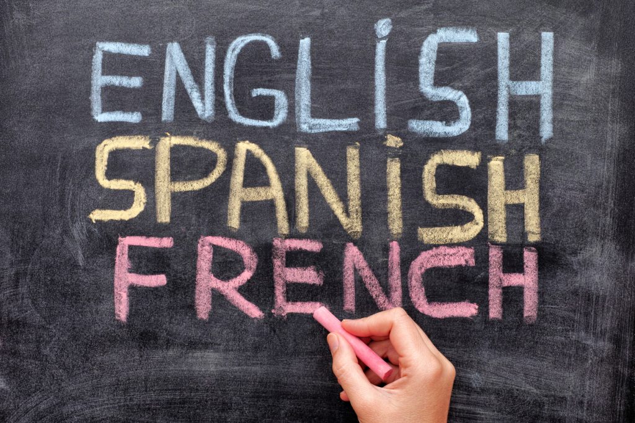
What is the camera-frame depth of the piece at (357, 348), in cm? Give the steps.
Opposite edges: (316, 310), (389, 376)
Actual size parallel to the image plane ≈ 7.8 cm
Size in pixels = √((389 − 316)² + (376 − 310)²) = 98 px
Focal length ≈ 1320 px
Depth = focal length × actual size ÷ size in pixels = 1320 × 7.8 ÷ 98 = 105.1 cm
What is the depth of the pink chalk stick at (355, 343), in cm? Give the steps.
Opposite edges: (315, 310), (389, 376)
Actual size parallel to the image plane ≈ 7.9 cm
Size in pixels = √((389 − 315)² + (376 − 310)²) = 99 px
Depth = focal length × actual size ÷ size in pixels = 1320 × 7.9 ÷ 99 = 105.3 cm
